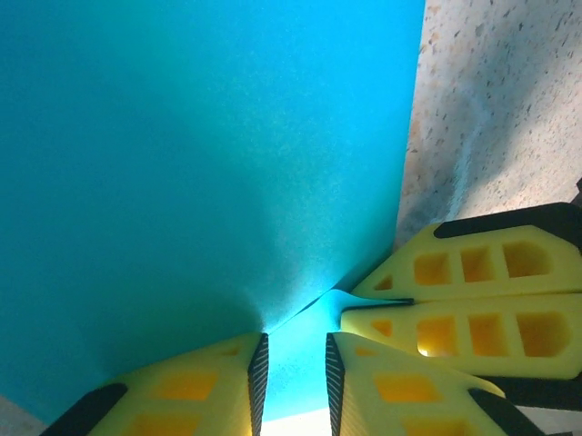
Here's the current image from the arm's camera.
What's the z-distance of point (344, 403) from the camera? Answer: ~6.7cm.
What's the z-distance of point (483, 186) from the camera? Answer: ~15.5cm.
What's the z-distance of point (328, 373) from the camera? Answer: ~9.0cm.
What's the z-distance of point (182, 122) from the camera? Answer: ~5.2cm.
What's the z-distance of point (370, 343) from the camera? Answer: ~7.9cm.
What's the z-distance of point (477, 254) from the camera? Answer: ~10.2cm.
